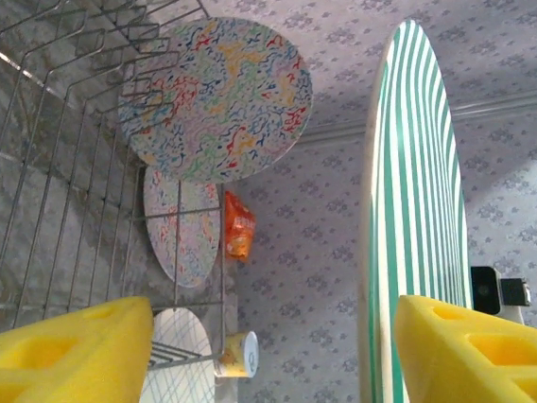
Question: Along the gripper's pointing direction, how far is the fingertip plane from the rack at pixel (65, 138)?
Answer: 29.7 cm

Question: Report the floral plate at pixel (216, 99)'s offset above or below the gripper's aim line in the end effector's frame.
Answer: Down 4.7 cm

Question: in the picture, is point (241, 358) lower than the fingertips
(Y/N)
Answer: Y

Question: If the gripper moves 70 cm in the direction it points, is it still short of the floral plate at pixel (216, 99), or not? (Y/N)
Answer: N

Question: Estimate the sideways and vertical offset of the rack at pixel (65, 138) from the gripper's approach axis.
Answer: Left 21.9 cm / down 6.0 cm

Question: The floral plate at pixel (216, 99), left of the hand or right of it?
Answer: Left

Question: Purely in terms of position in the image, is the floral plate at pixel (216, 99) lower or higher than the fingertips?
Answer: Higher

